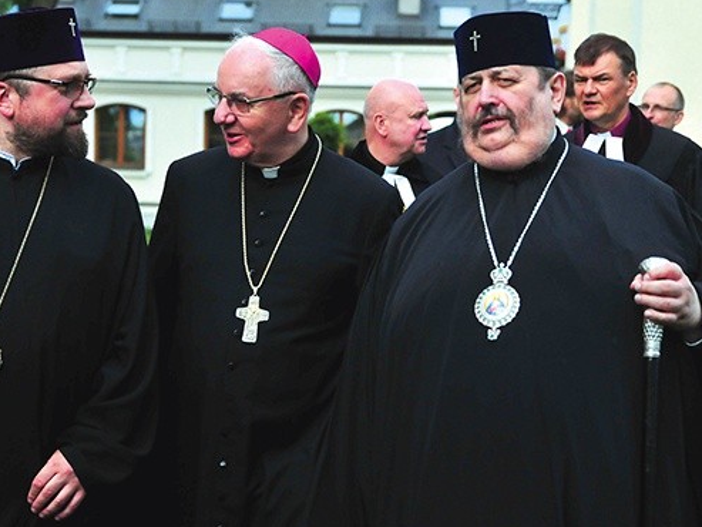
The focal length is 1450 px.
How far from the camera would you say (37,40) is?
4.65 meters

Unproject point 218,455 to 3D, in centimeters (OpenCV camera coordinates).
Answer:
(-45, 65, 488)

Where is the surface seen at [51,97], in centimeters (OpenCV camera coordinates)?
(-95, -53, 460)

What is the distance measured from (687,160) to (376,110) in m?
1.62

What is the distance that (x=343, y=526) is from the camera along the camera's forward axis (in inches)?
174

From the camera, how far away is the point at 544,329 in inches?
156

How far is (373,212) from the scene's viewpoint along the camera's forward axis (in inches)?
203

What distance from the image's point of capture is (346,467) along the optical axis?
4.41 m

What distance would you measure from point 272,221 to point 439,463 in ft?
4.55

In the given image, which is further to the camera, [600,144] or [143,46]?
[143,46]

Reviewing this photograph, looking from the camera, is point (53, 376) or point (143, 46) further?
point (143, 46)

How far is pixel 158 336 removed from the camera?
189 inches

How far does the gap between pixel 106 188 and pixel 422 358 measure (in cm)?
129

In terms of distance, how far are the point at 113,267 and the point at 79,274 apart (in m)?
0.12

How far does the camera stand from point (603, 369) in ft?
12.9

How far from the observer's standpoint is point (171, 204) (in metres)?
5.20

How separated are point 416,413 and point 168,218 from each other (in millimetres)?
1466

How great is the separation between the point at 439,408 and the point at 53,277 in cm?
134

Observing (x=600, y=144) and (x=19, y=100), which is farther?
(x=600, y=144)

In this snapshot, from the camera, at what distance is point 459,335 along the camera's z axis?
4065 millimetres

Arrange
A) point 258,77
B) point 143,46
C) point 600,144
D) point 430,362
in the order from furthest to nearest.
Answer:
point 143,46 > point 600,144 > point 258,77 > point 430,362

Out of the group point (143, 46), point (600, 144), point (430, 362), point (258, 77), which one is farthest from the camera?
point (143, 46)

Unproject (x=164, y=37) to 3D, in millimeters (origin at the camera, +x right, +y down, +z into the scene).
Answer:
(-5546, -6712, 42956)
